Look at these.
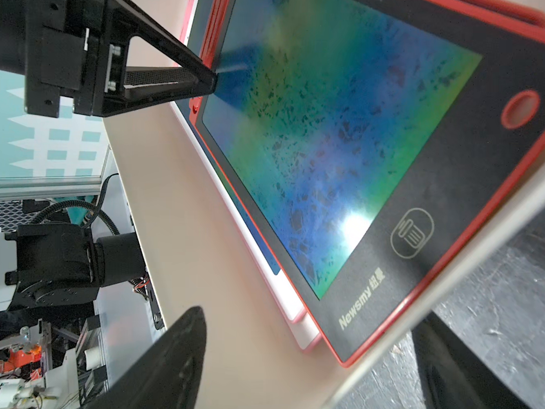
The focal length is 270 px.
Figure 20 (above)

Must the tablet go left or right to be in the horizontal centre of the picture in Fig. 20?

Left

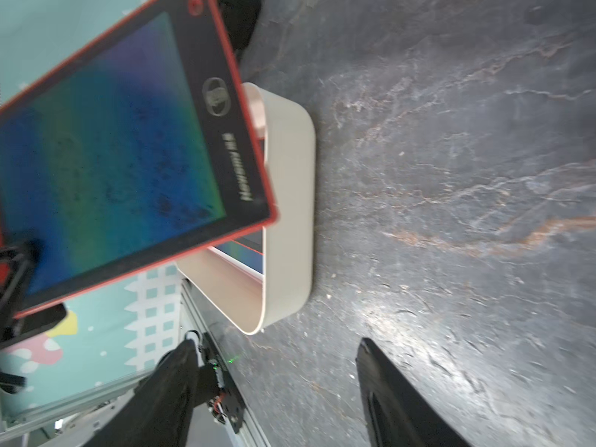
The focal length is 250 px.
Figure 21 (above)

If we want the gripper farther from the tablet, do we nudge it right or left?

Right

